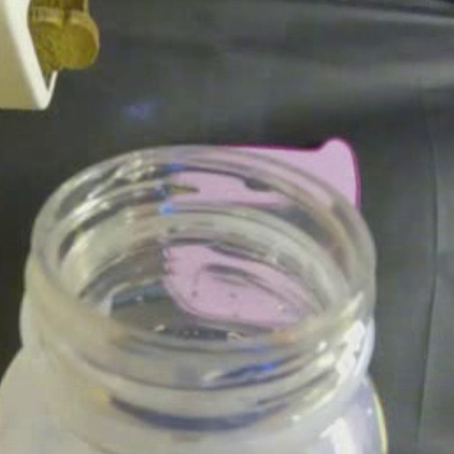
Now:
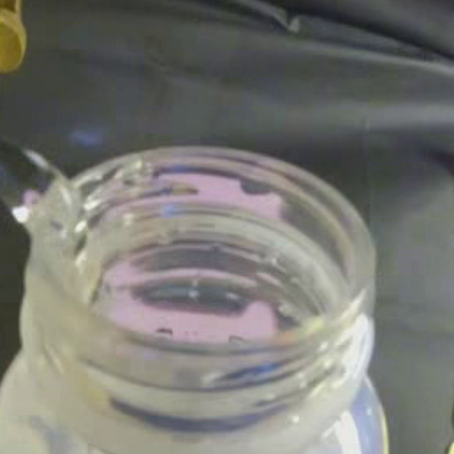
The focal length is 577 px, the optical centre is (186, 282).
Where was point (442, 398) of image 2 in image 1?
out of view
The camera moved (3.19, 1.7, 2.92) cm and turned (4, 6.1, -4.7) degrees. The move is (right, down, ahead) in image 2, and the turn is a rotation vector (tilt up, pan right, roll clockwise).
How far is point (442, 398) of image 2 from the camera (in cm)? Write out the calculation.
Same point in image 1: out of view, so can't triangulate
Estimated depth ~ 80.7 cm
